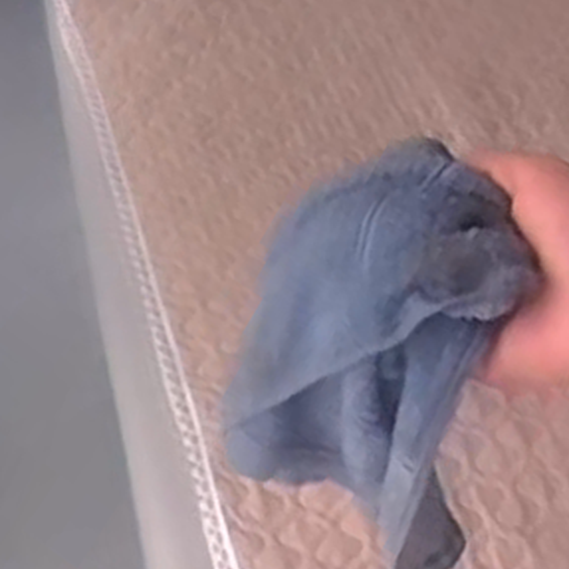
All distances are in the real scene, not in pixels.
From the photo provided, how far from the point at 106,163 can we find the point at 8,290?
417 mm

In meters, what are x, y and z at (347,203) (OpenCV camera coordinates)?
(0.026, -0.034, 0.520)

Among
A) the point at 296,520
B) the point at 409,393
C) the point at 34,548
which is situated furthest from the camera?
the point at 34,548

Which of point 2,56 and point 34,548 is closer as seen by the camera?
point 34,548

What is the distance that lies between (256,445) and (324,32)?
2.403ft

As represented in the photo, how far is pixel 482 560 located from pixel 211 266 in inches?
13.04

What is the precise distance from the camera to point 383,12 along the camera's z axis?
128.3 cm

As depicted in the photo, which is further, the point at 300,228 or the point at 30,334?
the point at 30,334

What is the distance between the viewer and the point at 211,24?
4.110 feet

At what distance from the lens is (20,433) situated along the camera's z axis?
1.455m

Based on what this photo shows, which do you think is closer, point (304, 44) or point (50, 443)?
point (304, 44)

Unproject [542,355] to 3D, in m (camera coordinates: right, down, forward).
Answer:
(0.100, 0.028, 0.499)

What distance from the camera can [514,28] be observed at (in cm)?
128.5

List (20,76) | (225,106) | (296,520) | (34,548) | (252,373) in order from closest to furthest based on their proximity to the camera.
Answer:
(252,373), (296,520), (225,106), (34,548), (20,76)

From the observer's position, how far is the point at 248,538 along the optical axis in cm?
95.2

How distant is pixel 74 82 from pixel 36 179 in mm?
335

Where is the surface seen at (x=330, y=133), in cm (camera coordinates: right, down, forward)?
(4.3, -14.4, 118.8)

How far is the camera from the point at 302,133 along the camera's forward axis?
1186mm

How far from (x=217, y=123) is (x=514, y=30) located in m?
0.334

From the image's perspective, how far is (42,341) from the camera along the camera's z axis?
149.9 cm

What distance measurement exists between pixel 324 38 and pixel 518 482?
498mm

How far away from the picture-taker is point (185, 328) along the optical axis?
1.052m

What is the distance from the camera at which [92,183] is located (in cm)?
116.8
